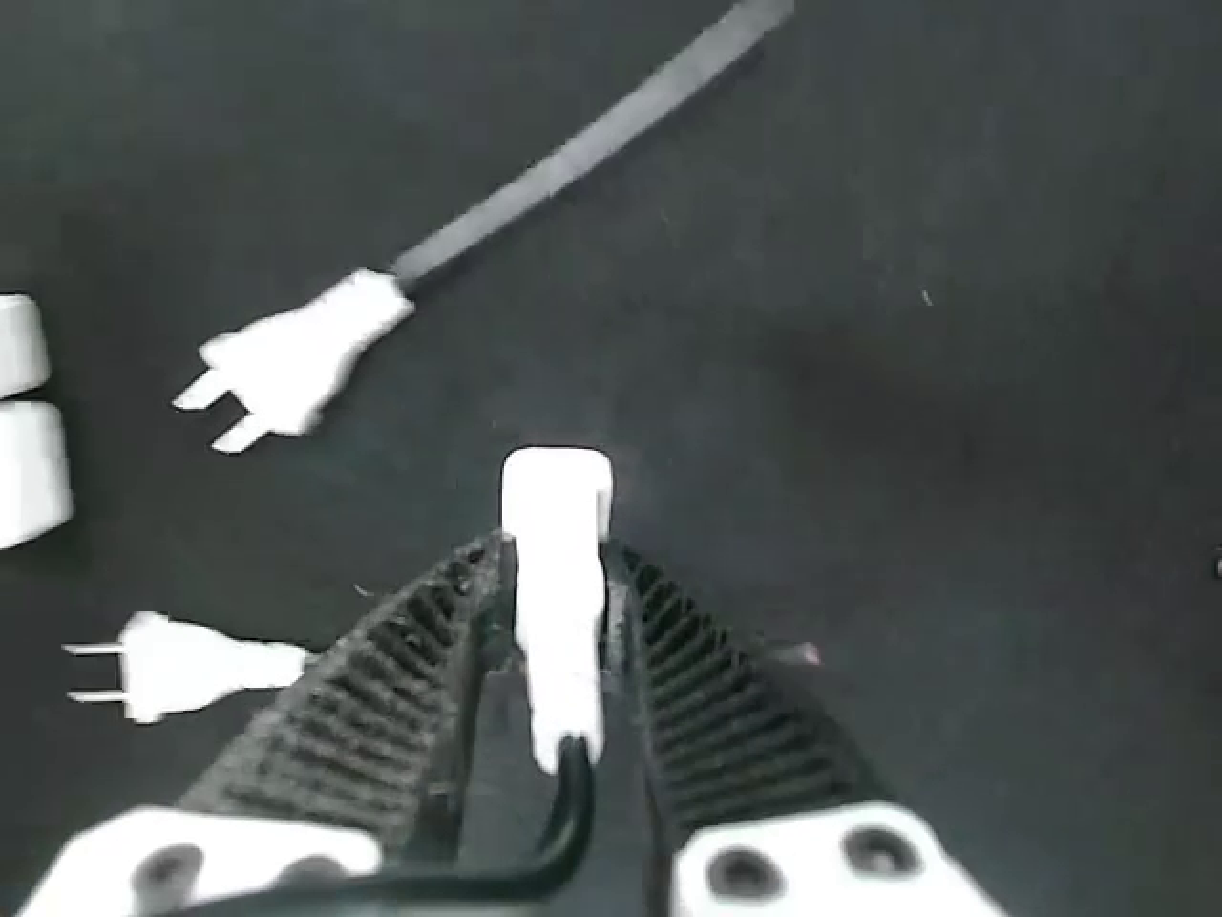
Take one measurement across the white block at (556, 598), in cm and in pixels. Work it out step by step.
Physical span ≈ 4.6 cm
Opposite edges: (556, 447), (556, 761)
Span in the image = 761 − 447 = 314 px
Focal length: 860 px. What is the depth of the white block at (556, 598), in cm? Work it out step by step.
Distance from the camera = focal length × physical span ÷ span in the image = 860 × 4.6 ÷ 314 = 12.6 cm
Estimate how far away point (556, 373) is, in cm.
19.8
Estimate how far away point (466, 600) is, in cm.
11.4
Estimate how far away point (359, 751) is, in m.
0.088
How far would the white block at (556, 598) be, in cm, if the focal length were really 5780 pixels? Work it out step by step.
Distance from the camera = focal length × physical span ÷ span in the image = 5780 × 4.6 ÷ 314 = 84.7 cm
